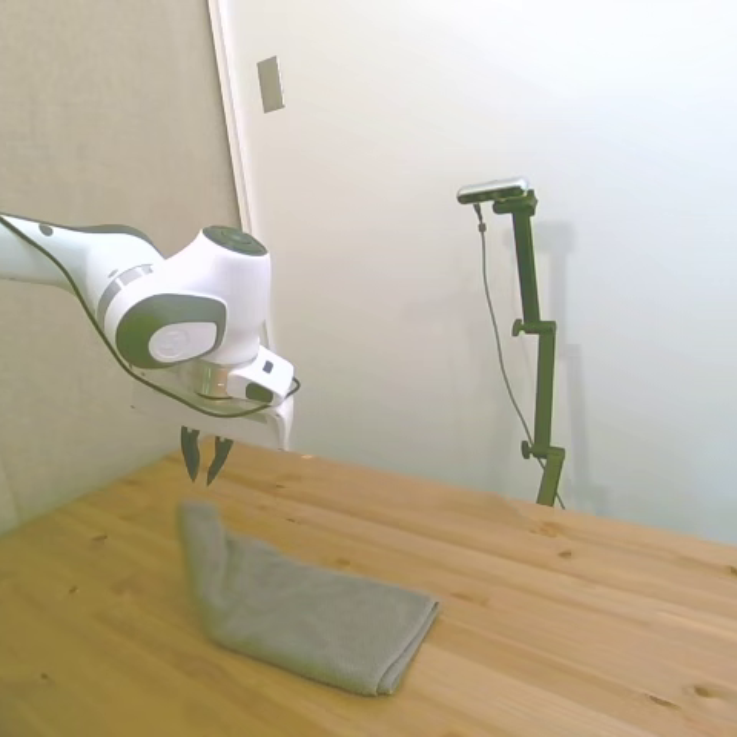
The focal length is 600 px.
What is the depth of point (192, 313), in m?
0.57
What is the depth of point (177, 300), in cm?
56.1
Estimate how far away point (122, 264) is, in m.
0.59
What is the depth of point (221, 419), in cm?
72.1
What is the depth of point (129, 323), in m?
0.55
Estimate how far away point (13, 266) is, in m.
0.57
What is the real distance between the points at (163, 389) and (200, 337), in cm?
15.7
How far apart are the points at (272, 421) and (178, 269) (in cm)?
22.2
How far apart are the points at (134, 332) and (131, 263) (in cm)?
7.9
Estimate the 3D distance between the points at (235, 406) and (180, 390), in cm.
6.8
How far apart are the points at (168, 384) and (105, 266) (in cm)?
16.9
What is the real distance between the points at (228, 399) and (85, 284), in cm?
20.1
